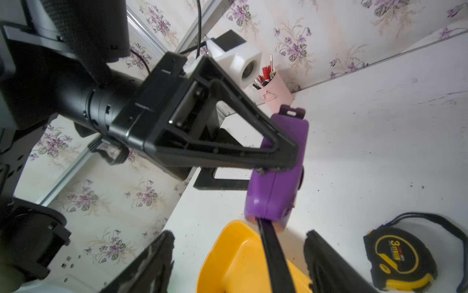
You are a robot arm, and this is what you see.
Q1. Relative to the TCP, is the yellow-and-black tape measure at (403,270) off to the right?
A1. Yes

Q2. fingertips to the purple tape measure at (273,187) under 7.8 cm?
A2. Yes

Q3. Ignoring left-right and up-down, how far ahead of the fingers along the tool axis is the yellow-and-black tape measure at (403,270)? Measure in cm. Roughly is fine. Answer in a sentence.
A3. Measured along the approach axis, the fingertips are short of the yellow-and-black tape measure at (403,270) by 5 cm.

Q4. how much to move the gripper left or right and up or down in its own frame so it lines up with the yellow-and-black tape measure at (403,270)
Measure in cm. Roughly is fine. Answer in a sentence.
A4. To line the gripper up with the yellow-and-black tape measure at (403,270) in its own frame, it should move 19 cm to the right and 12 cm down.

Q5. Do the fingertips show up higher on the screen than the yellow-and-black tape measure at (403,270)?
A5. Yes.

